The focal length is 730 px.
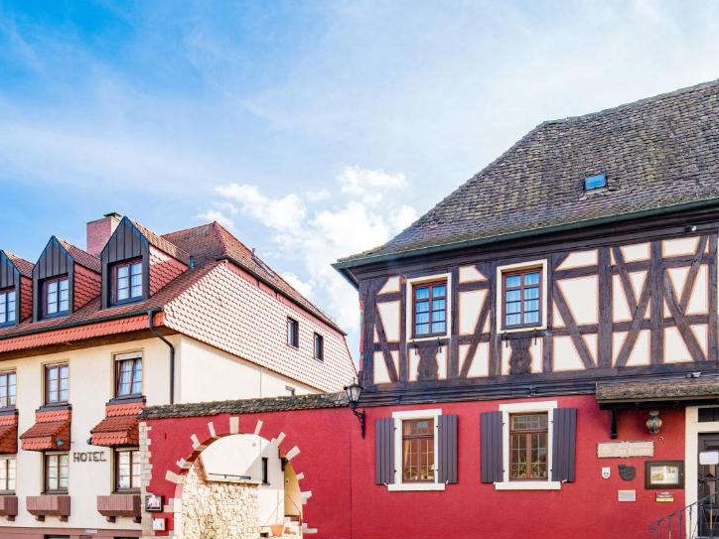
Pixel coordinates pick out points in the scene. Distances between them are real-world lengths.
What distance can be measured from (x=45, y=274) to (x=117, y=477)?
21.9 ft

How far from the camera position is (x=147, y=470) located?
17560 millimetres

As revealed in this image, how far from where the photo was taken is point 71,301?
71.0 feet

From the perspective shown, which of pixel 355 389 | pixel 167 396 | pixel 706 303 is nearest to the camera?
pixel 706 303

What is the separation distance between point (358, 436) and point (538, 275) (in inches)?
198

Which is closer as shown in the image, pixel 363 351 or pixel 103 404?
pixel 363 351

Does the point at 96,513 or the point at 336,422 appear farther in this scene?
the point at 96,513

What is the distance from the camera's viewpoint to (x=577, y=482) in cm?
1301

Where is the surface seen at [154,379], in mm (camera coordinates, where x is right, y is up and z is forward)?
(-5339, -2881, 19428)

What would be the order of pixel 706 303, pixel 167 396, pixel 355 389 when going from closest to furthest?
1. pixel 706 303
2. pixel 355 389
3. pixel 167 396

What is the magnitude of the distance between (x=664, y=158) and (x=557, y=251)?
10.7 feet

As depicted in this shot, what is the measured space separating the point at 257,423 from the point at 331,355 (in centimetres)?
1227

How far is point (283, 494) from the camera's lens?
24399 millimetres

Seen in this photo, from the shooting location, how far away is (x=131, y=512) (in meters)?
18.6

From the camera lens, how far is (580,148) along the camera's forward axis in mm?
16686

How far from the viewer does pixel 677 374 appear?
12.4m

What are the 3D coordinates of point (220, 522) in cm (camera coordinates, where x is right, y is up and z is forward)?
(-359, -661, 1931)

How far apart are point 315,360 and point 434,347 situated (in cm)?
1266

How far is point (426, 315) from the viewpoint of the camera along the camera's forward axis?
1512 cm

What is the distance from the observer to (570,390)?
13.3 m

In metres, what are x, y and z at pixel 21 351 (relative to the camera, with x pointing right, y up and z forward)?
(-9.94, -2.43, 22.15)

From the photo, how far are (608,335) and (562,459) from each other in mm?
2426
